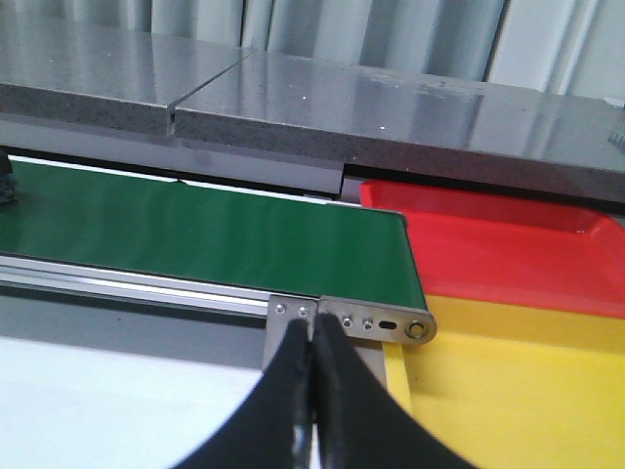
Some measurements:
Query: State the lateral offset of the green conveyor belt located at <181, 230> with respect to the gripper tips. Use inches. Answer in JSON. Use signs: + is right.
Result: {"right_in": -4.2}
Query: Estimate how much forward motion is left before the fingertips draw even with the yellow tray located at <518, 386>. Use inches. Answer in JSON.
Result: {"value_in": 8.0}
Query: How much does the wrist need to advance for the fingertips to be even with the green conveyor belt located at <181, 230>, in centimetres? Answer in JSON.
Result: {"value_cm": 25.4}
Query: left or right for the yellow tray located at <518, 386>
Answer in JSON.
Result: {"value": "right"}
